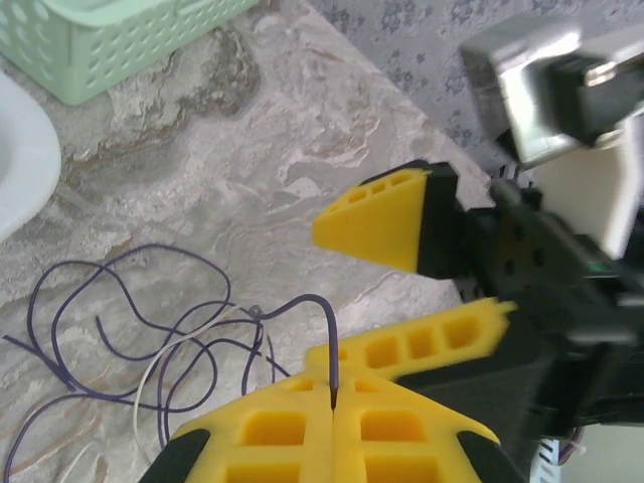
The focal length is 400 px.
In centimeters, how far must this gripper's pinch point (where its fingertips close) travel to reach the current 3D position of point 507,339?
4.7

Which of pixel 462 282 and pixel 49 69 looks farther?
pixel 49 69

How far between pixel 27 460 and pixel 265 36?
1.236 feet

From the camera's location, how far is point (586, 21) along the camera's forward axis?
0.419 metres

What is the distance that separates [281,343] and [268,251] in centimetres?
6.8

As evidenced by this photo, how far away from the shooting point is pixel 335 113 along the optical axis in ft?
1.306

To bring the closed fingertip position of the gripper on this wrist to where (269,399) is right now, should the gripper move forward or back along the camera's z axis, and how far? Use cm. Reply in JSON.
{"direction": "back", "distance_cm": 1.9}

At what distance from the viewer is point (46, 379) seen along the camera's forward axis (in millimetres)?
196

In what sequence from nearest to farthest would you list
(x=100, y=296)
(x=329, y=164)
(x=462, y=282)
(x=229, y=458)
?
(x=229, y=458)
(x=462, y=282)
(x=100, y=296)
(x=329, y=164)

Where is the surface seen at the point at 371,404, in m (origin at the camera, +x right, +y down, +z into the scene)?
(0.008, 0.030, 0.072)

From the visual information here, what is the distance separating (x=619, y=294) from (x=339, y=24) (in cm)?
52.2

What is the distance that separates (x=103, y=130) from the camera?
10.36 inches

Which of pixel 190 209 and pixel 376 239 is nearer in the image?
pixel 376 239

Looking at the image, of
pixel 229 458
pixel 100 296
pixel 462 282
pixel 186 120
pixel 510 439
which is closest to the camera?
pixel 229 458

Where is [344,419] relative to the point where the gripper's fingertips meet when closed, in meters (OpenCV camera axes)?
(0.002, -0.005, -0.026)

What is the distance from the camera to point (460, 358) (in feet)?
0.334

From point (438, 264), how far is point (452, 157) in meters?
0.305

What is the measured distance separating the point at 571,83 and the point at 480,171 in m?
0.420

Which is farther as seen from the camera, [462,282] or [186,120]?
[186,120]

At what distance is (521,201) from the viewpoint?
0.165 metres

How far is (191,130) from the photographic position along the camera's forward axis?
300mm

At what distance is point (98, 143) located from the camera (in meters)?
0.258

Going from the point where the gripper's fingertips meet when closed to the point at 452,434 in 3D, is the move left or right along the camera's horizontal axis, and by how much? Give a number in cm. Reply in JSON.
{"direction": "right", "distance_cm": 1.9}

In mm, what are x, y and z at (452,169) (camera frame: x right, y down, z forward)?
(62, -36, 195)

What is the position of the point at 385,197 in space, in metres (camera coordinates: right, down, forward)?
(0.029, -0.022, 0.193)

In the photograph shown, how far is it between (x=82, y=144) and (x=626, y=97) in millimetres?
281

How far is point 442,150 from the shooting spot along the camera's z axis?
473 mm
